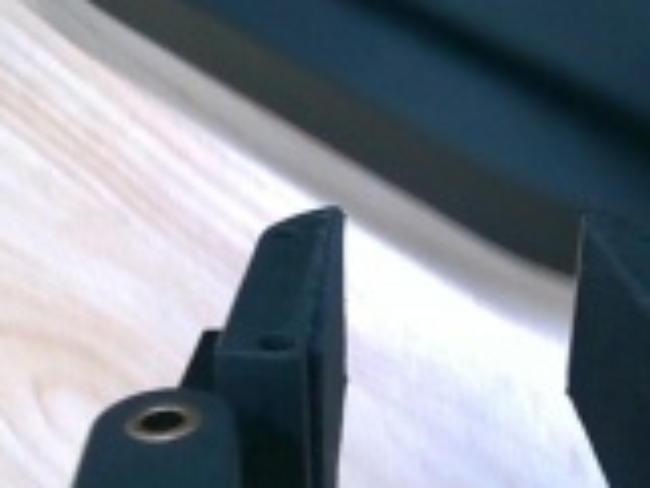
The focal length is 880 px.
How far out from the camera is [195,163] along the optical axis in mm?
238

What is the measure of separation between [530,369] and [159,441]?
5.46 inches

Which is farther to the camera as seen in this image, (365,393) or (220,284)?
(220,284)

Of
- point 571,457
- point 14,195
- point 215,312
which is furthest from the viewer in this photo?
point 14,195

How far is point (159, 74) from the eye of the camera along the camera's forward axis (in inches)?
10.16

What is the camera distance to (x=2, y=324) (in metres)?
0.218

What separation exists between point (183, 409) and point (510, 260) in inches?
5.82

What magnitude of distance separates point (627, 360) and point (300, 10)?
19.8 cm

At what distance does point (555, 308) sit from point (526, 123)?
0.055m

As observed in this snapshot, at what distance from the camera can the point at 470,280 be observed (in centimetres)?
20.8

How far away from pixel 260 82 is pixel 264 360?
0.169 meters

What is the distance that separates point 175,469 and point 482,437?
0.132 metres

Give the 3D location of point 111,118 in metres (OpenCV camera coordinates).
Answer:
(-0.059, -0.035, 0.250)

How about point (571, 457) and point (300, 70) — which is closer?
point (571, 457)

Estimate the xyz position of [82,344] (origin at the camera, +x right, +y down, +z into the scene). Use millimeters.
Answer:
(-57, 24, 212)

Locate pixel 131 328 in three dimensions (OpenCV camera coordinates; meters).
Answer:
(-0.046, 0.020, 0.213)

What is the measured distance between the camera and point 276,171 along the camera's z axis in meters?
0.233

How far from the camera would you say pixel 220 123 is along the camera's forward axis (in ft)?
0.804

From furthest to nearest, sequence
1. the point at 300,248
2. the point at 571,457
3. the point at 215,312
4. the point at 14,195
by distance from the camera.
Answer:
the point at 14,195, the point at 215,312, the point at 571,457, the point at 300,248

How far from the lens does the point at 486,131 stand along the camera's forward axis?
0.756ft

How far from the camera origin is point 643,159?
0.720ft

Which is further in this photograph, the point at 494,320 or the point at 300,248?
the point at 494,320

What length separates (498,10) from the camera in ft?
0.830
